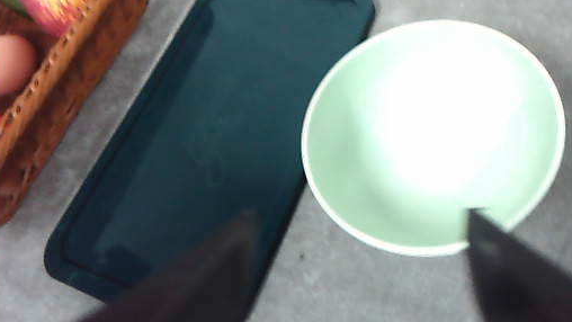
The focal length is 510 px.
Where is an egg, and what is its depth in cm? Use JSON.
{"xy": [11, 54], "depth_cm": 40.9}
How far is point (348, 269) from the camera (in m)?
0.296
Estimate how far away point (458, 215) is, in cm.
29.6
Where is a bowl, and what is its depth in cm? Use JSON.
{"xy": [436, 122], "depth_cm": 33.1}
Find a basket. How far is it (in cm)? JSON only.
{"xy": [38, 114], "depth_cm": 37.0}
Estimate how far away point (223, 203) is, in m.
0.335
